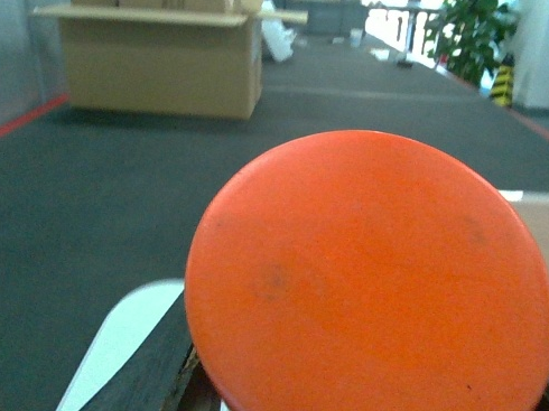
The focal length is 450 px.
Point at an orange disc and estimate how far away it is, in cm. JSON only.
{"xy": [369, 289], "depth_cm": 6.0}
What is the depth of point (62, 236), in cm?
61.1
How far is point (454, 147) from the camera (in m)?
1.031
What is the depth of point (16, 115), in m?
1.055
